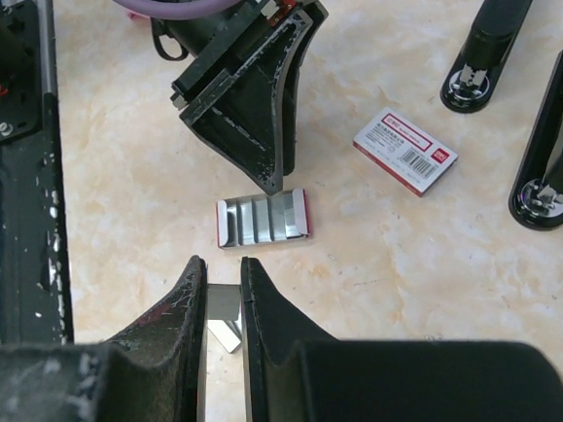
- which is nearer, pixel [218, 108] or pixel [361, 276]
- Pixel [218, 108] is nearer.
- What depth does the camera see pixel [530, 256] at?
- It's roughly 301 mm from the lens.
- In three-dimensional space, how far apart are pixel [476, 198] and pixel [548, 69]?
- My estimate is 126 mm.
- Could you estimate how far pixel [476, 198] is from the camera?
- Roughly 320 mm.
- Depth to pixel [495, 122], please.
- Somewhere near 339 mm.
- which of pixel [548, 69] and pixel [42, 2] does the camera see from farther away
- Pixel [42, 2] lies farther out.
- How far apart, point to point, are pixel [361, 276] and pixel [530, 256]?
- About 113 mm apart.
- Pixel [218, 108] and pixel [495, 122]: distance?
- approx 218 mm
